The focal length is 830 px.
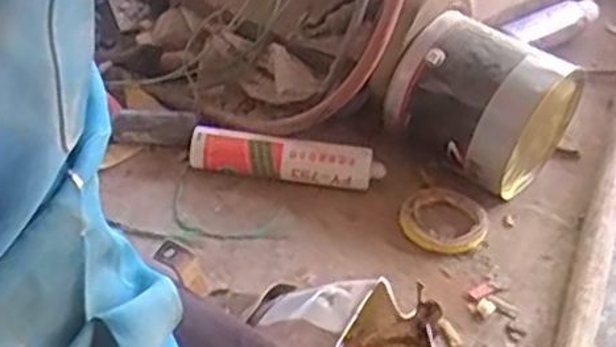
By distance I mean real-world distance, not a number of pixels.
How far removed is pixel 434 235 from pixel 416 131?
0.484ft

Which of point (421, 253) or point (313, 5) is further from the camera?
point (313, 5)

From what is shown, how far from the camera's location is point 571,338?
791mm

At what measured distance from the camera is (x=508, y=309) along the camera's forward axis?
33.26 inches

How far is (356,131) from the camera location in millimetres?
1058

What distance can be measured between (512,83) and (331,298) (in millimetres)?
408

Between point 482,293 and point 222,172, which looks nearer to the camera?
point 482,293

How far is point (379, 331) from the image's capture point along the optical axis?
26.49 inches

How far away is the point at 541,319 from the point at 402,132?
0.951ft

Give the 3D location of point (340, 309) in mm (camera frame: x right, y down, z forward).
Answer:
(25, 104, 635)

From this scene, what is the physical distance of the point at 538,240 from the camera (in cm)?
92.7

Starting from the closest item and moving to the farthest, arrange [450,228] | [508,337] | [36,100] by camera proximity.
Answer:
[36,100] < [508,337] < [450,228]

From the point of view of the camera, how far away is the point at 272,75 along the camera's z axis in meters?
1.021

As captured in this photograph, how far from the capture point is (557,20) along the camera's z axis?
1.197 metres

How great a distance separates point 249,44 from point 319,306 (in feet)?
1.607

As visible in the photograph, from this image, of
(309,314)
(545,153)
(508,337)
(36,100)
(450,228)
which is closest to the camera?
(36,100)

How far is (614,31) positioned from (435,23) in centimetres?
43.9

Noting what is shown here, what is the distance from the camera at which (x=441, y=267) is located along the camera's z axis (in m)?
0.879

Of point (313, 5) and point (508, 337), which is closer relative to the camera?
point (508, 337)

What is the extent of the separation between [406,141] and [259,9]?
0.246 m

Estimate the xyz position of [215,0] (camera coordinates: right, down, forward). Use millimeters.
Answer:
(-121, -225, 1086)

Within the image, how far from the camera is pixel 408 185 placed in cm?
96.8

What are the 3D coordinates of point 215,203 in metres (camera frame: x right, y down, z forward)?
(-0.104, 0.034, 0.934)
